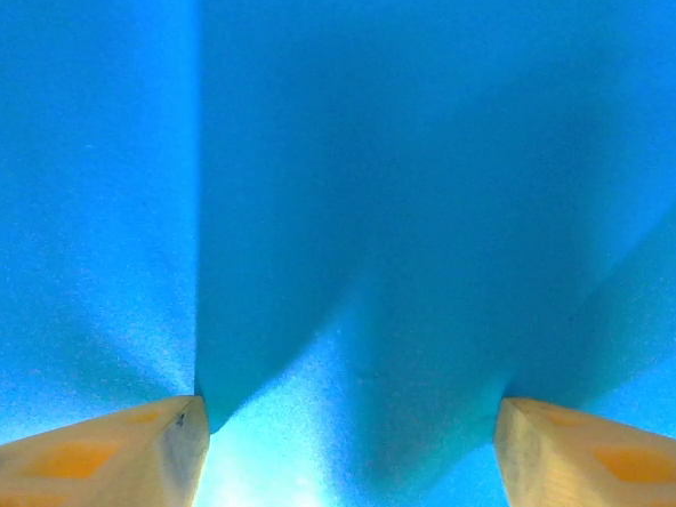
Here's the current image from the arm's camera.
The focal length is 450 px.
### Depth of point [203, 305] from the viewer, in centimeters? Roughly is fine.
8 centimeters

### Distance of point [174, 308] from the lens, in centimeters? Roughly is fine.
8 centimeters

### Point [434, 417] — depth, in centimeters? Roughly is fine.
9 centimeters

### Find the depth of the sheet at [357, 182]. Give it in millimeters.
70 millimeters

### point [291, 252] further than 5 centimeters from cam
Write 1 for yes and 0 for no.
1

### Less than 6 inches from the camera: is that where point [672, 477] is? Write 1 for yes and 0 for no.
1

